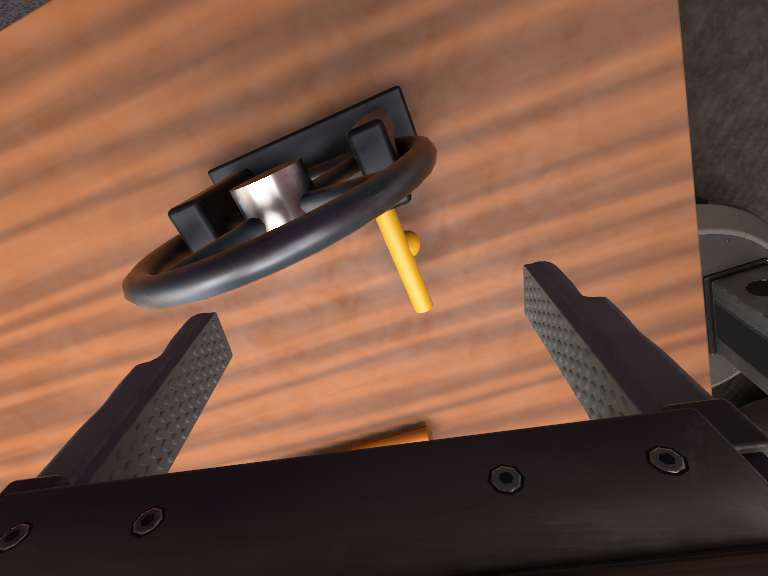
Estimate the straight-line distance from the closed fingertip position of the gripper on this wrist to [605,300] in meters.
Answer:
0.076

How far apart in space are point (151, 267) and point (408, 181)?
15.0 centimetres

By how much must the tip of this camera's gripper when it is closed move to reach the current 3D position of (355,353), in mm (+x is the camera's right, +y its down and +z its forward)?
(-24, 58, 272)

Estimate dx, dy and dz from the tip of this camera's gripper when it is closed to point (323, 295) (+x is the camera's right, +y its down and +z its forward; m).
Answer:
(-0.053, -0.002, 0.244)

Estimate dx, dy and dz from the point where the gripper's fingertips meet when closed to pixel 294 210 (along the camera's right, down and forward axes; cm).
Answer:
(-4.3, -5.0, 7.0)

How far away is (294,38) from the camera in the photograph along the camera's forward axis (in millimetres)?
302

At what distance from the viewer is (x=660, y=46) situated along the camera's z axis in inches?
11.65

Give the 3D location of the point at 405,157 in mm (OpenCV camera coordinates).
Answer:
(10, -59, 189)

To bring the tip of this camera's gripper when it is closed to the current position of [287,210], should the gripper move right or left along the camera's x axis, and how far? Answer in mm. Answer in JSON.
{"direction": "left", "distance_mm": 46}

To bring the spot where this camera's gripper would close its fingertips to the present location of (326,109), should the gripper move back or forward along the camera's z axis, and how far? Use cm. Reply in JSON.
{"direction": "forward", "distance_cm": 17.0}

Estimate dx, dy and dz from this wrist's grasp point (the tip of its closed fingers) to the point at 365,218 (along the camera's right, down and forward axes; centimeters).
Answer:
(-0.2, -3.7, 1.5)

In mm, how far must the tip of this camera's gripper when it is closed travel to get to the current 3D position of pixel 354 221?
37

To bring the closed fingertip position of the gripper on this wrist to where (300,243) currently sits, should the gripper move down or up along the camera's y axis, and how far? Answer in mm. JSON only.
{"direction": "up", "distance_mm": 26}

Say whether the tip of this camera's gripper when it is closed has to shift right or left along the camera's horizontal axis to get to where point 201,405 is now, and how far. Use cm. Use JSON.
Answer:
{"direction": "left", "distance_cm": 5.3}

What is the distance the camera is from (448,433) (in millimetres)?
469

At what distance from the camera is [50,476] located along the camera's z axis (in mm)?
84

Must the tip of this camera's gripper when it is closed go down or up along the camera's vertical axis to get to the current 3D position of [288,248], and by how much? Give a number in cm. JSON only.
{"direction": "up", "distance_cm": 2.4}

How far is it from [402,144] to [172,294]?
151mm

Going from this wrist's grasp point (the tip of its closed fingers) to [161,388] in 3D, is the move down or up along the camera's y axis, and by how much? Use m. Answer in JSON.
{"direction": "down", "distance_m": 0.019}

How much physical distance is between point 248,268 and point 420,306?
0.202 meters
